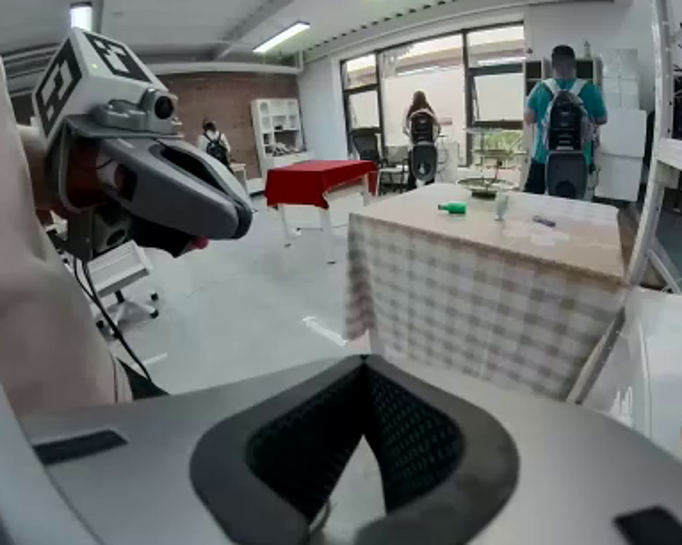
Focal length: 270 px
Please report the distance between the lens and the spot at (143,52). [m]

2.893

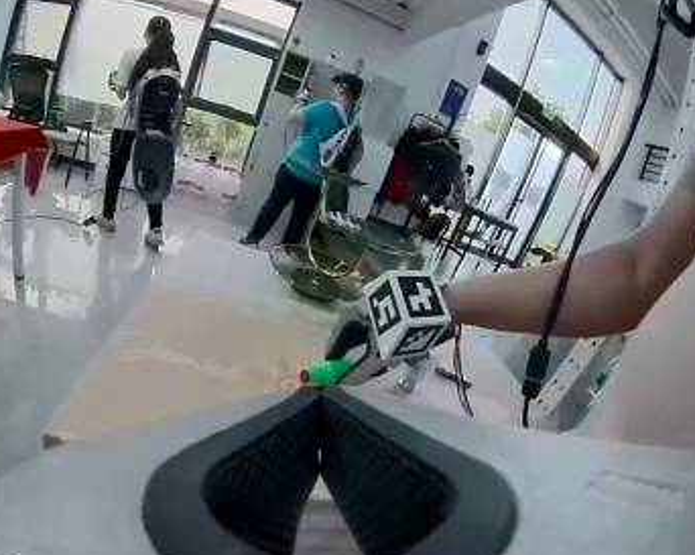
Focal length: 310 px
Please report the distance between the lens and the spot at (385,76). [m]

3.037

